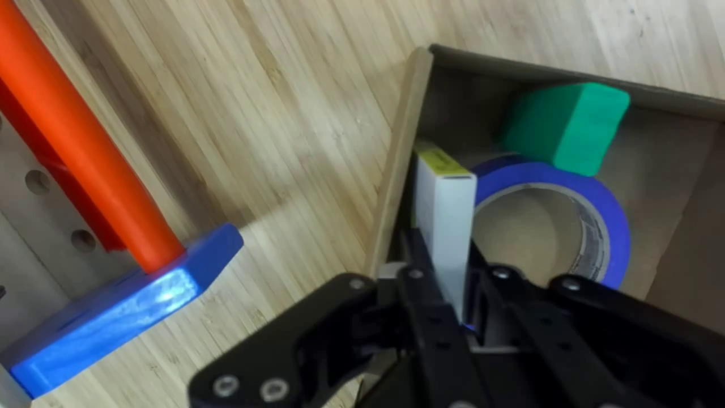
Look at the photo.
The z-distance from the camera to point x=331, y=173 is 241 mm.
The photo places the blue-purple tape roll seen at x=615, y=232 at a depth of 205 mm.
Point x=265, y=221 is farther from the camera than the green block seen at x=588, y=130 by 90 mm.
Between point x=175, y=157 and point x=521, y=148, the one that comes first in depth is point x=521, y=148.
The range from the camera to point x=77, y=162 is 182 mm.
